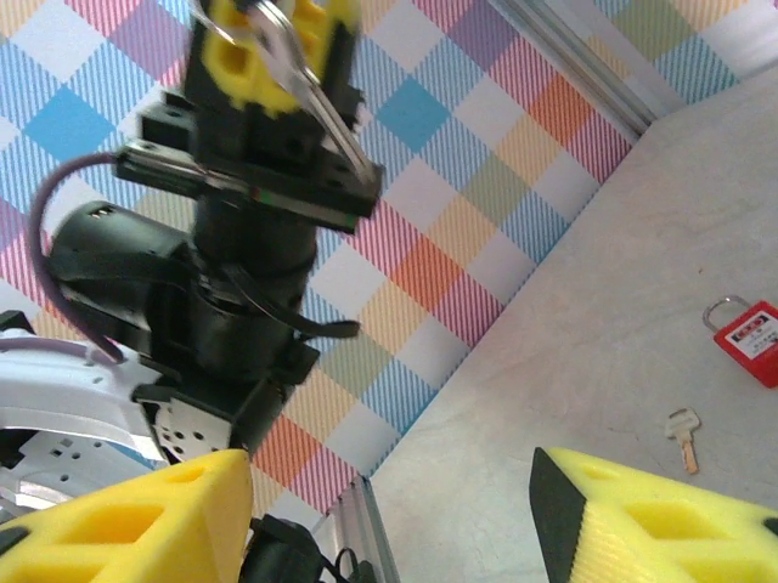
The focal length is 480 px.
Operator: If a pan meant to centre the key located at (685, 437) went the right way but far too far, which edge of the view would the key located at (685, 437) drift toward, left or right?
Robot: Left.
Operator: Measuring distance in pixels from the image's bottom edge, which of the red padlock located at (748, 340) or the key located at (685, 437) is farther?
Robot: The red padlock.
